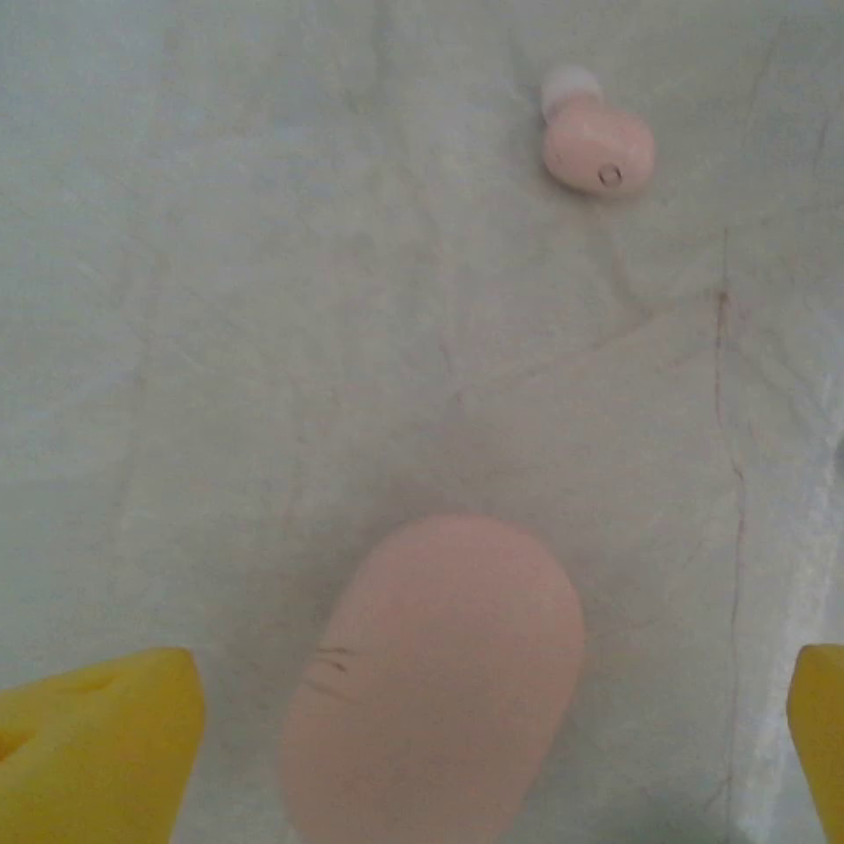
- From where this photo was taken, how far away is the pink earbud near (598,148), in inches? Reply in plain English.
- The distance from the camera to the pink earbud near (598,148) is 5 inches.
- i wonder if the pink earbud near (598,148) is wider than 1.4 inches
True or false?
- False
